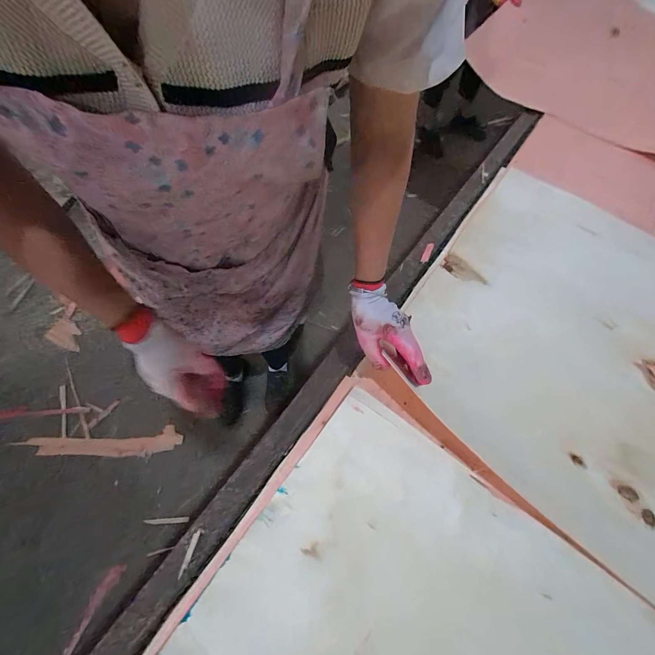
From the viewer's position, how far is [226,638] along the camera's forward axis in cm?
43.8

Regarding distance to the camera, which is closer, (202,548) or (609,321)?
(202,548)

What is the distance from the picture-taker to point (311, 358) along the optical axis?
4.495 ft

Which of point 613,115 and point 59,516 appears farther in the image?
point 613,115

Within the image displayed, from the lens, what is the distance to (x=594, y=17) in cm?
155.2

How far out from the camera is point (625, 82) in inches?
58.54

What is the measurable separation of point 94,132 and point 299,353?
118.4 centimetres

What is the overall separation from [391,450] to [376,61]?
0.525 metres

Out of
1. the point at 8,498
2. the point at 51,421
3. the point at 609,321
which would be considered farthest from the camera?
the point at 51,421

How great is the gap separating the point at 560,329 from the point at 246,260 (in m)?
0.740

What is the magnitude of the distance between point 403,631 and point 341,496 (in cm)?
18.6

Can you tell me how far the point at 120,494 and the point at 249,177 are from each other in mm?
1342

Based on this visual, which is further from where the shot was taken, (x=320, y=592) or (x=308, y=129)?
(x=320, y=592)

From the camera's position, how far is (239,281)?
1.826ft

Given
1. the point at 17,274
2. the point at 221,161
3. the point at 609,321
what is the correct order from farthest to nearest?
the point at 17,274, the point at 609,321, the point at 221,161

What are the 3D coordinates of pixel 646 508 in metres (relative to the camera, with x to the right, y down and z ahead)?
(0.560, 0.318, 0.559)

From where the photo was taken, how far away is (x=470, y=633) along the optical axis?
1.462 feet

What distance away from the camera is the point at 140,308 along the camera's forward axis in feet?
1.433

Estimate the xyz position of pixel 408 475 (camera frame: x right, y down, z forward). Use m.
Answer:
(0.137, 0.250, 0.538)

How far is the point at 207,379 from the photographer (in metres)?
0.485

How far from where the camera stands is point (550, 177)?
1.177 metres

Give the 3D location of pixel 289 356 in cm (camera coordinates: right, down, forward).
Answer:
(-15.8, 12.3, 133.7)

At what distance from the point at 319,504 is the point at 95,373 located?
1.292 m
